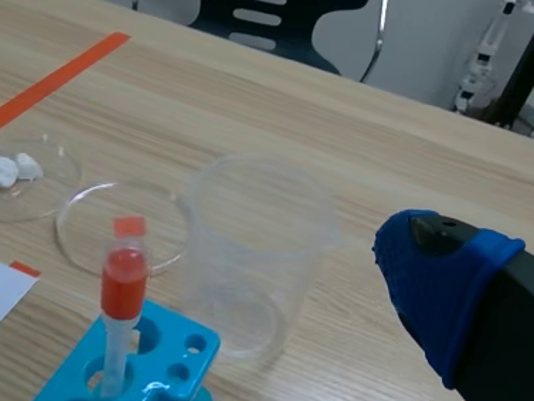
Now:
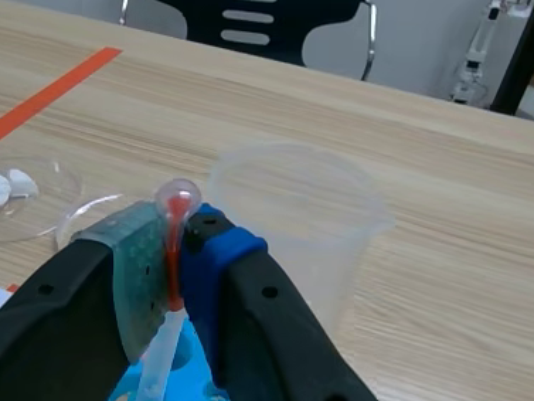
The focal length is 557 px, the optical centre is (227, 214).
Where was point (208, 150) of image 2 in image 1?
[203, 144]
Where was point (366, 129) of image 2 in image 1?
[353, 132]
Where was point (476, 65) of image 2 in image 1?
[487, 59]
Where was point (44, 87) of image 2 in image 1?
[54, 70]
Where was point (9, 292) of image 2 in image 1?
[13, 269]
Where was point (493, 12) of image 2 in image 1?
[508, 6]
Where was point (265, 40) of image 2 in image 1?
[276, 21]
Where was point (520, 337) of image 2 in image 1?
hidden
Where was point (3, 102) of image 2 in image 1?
[15, 84]
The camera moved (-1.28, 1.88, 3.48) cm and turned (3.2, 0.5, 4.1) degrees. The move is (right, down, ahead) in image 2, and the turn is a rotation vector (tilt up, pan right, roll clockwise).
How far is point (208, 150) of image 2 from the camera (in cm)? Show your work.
Same point in image 1: (203, 144)
Lens distortion: small
Without the rotation = (203, 144) rotated by (-3.2, -0.5, -4.1) degrees = (194, 177)
Shift in y = 177 - 150 = 27 px
Pixels from centre = 177 - 214 = -37 px
Depth = (focal length * move down - pixels from centre * move ahead) / shift = (557 * 1.88 - (-37) * 3.48) / 27 = (1047.16 - (-128.76)) / 27 = 1175.92 / 27 = 43.6 cm
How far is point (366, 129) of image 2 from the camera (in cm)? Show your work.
Same point in image 1: (353, 132)
Lens distortion: small
Without the rotation = (353, 132) rotated by (-3.2, -0.5, -4.1) degrees = (342, 155)
Shift in y = 155 - 129 = 26 px
Pixels from centre = 155 - 214 = -59 px
Depth = (focal length * move down - pixels from centre * move ahead) / shift = (557 * 1.88 - (-59) * 3.48) / 26 = (1047.16 - (-205.32)) / 26 = 1252.48 / 26 = 48.2 cm
